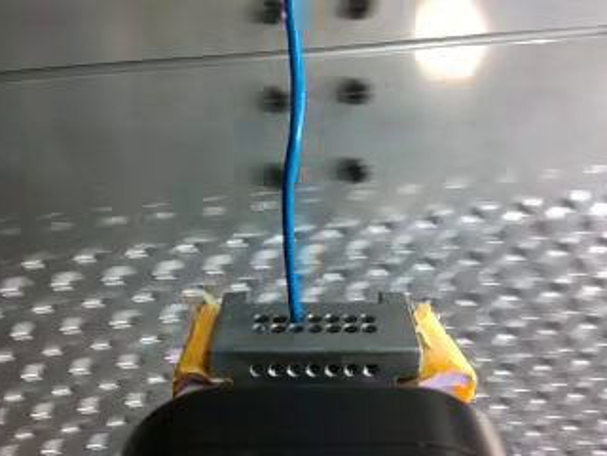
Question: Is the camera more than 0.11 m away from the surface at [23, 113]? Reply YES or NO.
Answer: YES

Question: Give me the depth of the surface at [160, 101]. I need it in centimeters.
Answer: 21.1 cm

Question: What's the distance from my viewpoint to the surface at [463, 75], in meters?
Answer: 0.221 m

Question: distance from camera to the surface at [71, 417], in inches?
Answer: 9.9 in

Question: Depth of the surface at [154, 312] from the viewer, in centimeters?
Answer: 24.0 cm

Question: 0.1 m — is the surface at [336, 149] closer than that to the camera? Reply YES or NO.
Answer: NO

